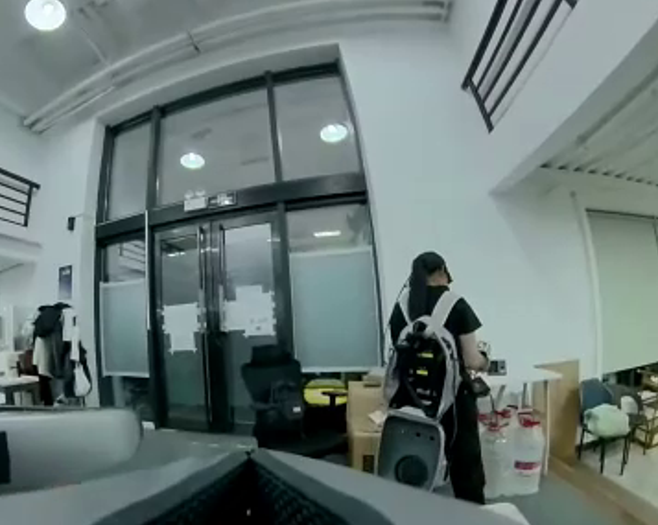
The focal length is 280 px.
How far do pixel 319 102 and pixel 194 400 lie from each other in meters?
3.79

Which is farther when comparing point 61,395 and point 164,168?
point 164,168

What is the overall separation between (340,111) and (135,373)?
3.99m

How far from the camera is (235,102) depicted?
132.64 inches

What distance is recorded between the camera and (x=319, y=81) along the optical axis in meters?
3.36

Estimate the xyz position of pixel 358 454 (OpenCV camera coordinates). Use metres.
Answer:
(0.251, 1.223, 1.566)

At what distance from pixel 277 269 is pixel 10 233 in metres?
3.75

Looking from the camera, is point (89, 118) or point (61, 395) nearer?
point (61, 395)

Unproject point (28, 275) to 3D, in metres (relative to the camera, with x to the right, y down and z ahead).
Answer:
(-4.230, -0.064, 2.560)

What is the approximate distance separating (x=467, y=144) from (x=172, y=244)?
11.088ft

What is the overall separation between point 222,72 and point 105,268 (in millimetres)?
3004

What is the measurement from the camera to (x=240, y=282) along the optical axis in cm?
285.5

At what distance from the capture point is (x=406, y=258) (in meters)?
2.58

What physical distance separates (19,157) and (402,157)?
16.714ft

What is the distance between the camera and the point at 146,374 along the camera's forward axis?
102.50 inches

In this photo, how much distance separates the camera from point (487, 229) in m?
2.62

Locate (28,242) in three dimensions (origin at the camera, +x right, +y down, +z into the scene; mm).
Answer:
(-4103, -550, 2534)

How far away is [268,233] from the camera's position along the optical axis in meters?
2.96

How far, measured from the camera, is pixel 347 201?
9.903 ft

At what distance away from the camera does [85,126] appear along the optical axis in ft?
10.08
